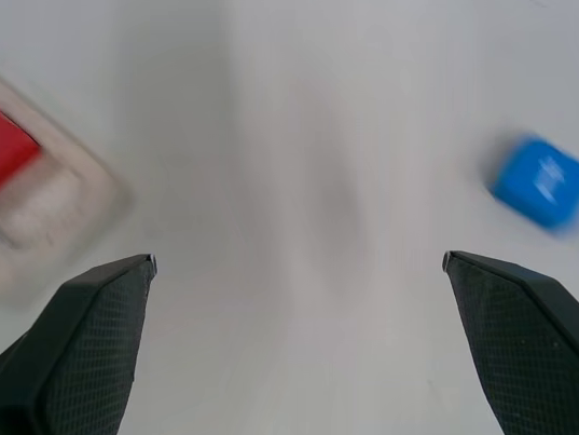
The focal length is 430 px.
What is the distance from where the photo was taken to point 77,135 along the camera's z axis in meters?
0.169

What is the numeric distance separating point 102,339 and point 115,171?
10.6 centimetres

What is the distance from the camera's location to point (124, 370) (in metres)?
0.082

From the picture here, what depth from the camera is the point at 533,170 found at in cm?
16.4

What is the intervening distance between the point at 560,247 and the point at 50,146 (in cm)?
19.7

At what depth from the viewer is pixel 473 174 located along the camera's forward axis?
165 mm

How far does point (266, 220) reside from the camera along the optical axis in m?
0.158

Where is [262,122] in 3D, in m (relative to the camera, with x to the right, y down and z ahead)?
(-0.011, -0.039, 0.175)

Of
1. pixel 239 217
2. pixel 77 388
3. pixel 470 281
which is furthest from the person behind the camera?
pixel 239 217

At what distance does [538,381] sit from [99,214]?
143mm

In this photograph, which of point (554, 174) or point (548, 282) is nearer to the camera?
point (548, 282)

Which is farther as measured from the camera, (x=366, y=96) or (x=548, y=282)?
(x=366, y=96)

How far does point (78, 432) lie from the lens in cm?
6.1

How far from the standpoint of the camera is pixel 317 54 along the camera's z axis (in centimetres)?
18.8

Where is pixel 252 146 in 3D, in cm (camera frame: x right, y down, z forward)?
(-1.5, -2.8, 17.0)

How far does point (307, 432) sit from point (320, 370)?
1.9 cm

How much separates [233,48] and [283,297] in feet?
0.373

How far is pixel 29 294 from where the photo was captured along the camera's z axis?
14.3 centimetres

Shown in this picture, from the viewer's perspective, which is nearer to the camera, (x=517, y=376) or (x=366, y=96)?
(x=517, y=376)

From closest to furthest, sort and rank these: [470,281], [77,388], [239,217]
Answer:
[77,388], [470,281], [239,217]

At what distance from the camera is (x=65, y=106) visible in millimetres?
174

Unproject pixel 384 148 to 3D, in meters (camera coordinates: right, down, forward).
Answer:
(0.037, -0.027, 0.170)

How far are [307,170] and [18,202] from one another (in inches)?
4.31
